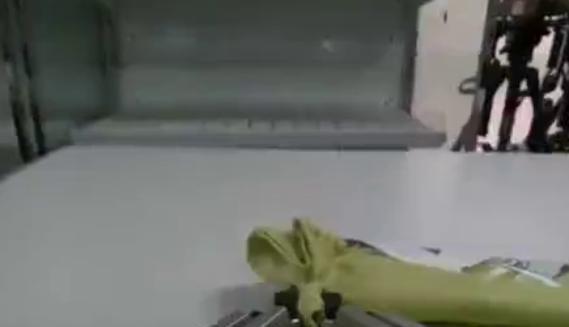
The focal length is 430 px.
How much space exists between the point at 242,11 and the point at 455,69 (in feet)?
2.267

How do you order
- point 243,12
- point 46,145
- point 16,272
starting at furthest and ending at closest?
point 243,12, point 46,145, point 16,272

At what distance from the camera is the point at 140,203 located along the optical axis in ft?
1.401

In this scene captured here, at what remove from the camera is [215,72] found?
1353 mm

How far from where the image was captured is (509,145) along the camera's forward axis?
1158mm

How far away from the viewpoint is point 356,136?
1060 mm

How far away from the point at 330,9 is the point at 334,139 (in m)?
0.483

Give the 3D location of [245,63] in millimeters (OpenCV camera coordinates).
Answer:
(-121, -305, 1351)

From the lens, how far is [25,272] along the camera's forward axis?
29.7 centimetres

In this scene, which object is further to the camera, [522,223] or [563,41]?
[563,41]

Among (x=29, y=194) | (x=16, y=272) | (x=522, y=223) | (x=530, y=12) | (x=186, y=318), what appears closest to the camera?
(x=186, y=318)

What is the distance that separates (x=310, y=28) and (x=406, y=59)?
12.38 inches

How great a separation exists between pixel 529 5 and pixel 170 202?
42.66 inches

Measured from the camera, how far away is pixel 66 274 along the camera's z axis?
0.972ft

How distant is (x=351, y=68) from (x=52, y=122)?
85.6 centimetres

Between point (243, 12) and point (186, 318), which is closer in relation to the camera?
point (186, 318)

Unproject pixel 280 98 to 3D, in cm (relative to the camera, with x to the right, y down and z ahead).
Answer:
(-1.3, -20.2, 137.9)

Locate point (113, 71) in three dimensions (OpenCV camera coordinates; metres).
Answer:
(-0.517, -0.276, 1.317)

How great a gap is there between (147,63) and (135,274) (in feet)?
3.775

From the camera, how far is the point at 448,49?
138.4cm

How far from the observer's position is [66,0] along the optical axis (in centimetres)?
104.7

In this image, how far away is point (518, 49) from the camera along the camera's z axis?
117.7cm
